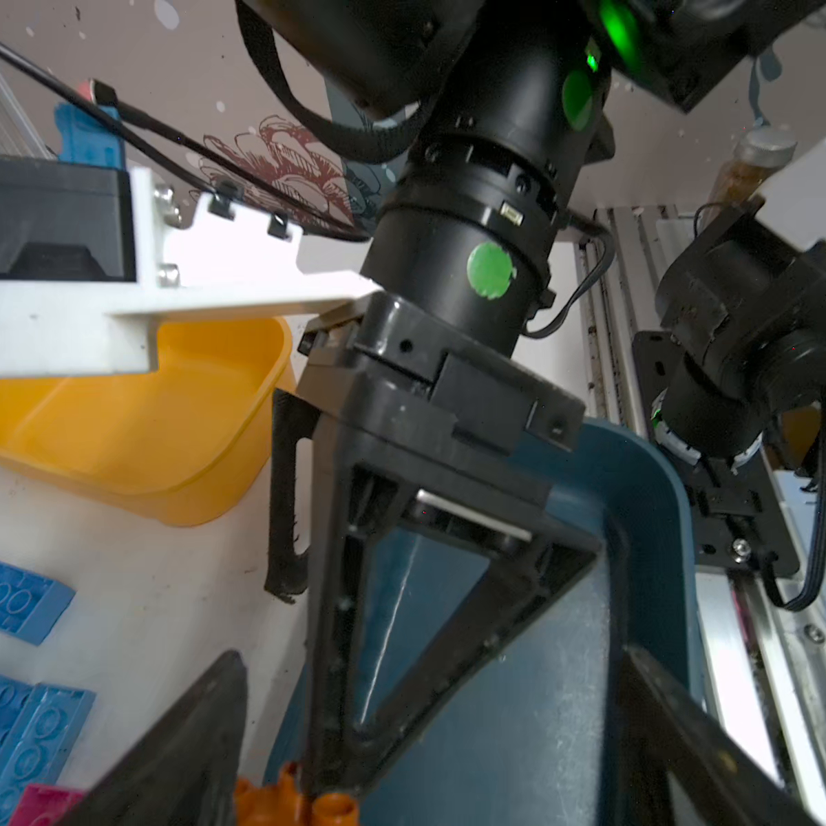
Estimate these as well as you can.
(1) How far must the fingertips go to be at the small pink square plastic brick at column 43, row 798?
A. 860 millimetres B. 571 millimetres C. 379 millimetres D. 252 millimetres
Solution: D
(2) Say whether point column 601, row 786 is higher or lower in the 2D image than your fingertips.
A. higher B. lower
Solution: B
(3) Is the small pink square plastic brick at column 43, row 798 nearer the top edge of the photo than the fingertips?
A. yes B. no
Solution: B
